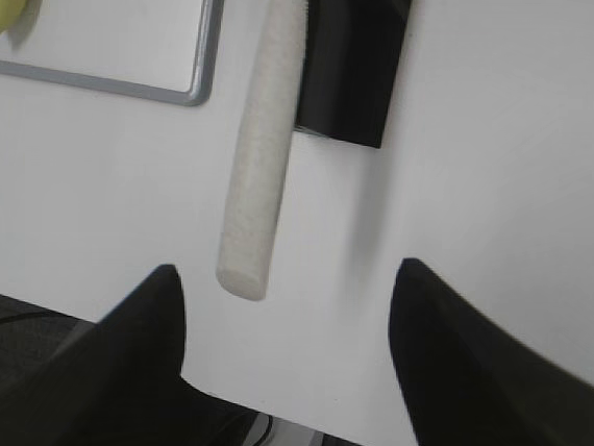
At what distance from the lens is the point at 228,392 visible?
35.2 cm

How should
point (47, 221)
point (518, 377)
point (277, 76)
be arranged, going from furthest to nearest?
point (47, 221), point (277, 76), point (518, 377)

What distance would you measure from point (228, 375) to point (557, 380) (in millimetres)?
300

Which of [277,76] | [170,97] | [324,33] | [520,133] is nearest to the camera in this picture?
[277,76]

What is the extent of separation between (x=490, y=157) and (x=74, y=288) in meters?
0.29

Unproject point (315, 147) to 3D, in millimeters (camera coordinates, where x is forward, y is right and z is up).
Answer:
(321, 12, 48)

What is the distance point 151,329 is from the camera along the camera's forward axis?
0.10 m

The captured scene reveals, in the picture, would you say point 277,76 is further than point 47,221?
No

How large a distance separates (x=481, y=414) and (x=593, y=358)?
0.933 ft

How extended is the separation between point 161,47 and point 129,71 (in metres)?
0.03

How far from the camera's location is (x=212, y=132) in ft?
1.09

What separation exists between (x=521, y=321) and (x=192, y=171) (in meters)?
0.23

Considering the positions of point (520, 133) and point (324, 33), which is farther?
point (520, 133)

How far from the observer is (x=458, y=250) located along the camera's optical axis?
0.31m

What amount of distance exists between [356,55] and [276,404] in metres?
0.23

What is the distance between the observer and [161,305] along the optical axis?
0.10 meters

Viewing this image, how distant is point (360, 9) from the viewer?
0.915 feet

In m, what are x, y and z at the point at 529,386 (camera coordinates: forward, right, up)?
(0.072, 0.032, -0.022)

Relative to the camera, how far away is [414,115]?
309 millimetres

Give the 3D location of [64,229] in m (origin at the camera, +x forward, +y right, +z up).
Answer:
(0.359, -0.163, -0.005)

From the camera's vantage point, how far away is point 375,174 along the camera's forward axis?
317mm

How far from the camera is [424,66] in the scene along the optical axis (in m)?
0.30

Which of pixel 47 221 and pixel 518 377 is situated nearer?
pixel 518 377
